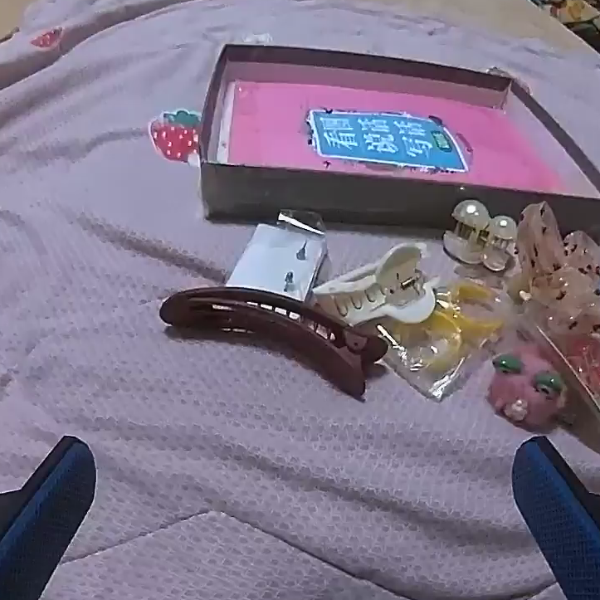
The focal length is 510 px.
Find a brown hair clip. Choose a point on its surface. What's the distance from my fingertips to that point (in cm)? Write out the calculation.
Where the fingertips would meet: pixel (298, 438), depth ≈ 13.1 cm
Brown hair clip: pixel (339, 349), depth ≈ 23.2 cm
Ahead = object depth - fingertip depth = 23.2 - 13.1 = 10.1 cm
Right of the fingertips ≈ 1.9 cm
Down from the fingertips ≈ -1.4 cm
Distance = √(ahead² + right² + down²) = √(10.1² + 1.9² + (-1.4)²) = 10.4 cm
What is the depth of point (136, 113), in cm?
38.6
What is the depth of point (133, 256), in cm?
27.6
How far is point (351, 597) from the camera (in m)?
0.183
